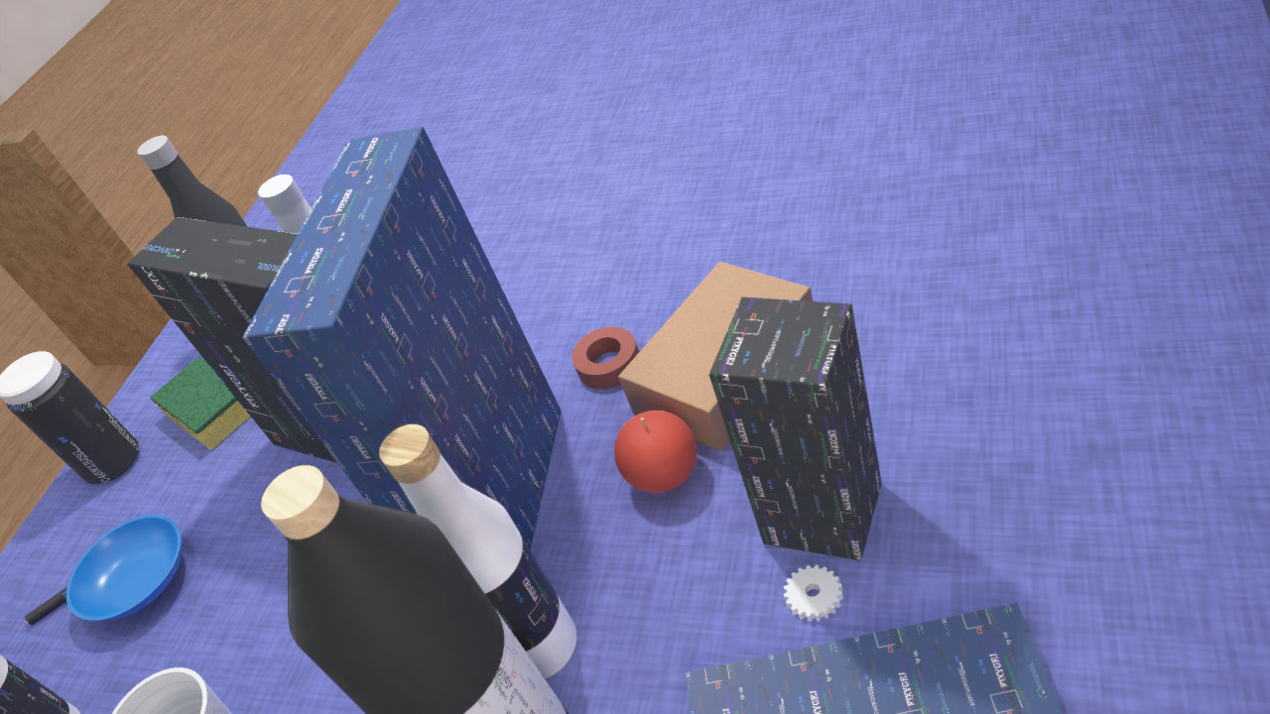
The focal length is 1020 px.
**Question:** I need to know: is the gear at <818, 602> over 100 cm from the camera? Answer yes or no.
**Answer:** no

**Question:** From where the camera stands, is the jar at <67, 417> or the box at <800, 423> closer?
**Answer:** The box sits closer.

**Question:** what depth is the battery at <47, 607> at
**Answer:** Roughly 88.8 cm from the viewpoint.

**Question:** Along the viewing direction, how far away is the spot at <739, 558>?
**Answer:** Estimated at 74.4 cm.

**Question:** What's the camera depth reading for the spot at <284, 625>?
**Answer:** Approximately 81.5 cm.

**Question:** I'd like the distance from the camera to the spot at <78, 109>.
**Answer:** 392.9 cm from the camera.

